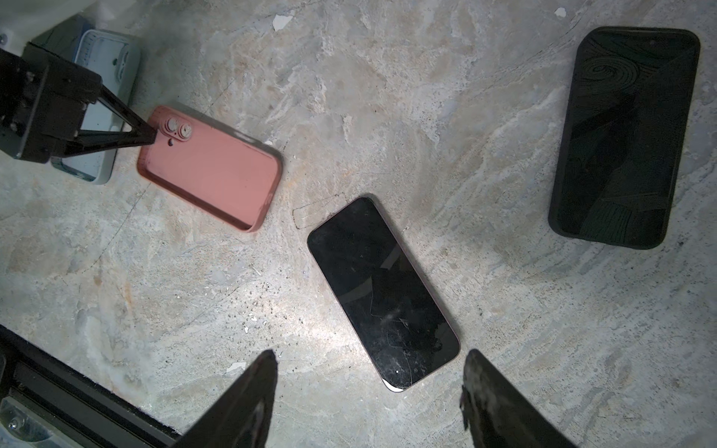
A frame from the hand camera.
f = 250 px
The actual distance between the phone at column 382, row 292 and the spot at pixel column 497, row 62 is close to 20.5 cm.
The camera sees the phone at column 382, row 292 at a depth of 21.5 cm.
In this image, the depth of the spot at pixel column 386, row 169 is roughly 22.4 cm.
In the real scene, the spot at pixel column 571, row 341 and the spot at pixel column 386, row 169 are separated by 19.5 cm, point to point.
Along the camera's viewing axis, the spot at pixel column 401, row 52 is 22.5 cm out.
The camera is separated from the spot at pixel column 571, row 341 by 19.6 cm.
